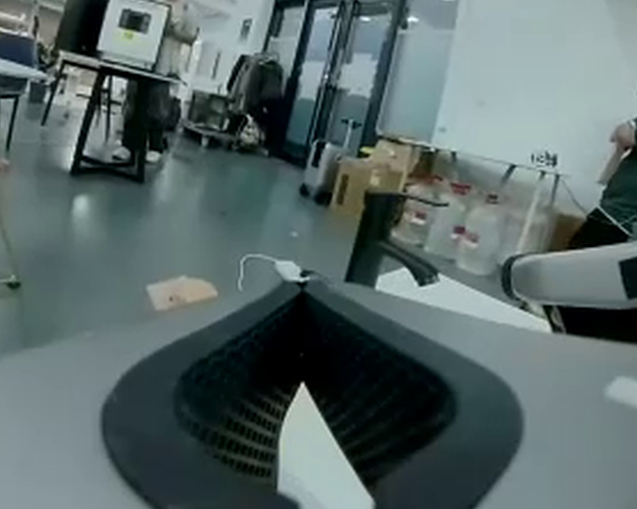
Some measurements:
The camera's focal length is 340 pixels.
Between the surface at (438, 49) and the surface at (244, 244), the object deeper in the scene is the surface at (438, 49).
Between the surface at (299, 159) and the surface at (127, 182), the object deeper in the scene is the surface at (299, 159).
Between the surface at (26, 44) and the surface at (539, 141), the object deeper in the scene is the surface at (539, 141).
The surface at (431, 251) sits 2.4 metres from the camera.
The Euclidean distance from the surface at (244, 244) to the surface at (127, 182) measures 1.0 metres.
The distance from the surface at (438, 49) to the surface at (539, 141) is 1.5 metres.
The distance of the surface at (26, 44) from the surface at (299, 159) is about 3.3 metres.
